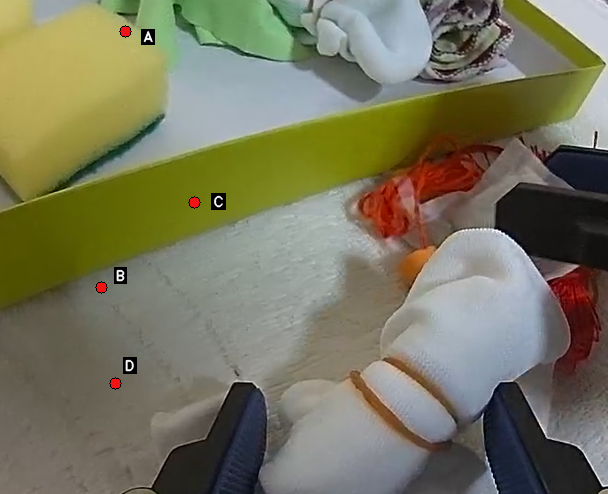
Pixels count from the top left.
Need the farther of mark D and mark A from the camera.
mark A
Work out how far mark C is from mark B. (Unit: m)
approx. 0.035 metres
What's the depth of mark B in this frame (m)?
approx. 0.143 metres
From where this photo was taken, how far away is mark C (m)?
approx. 0.141 metres
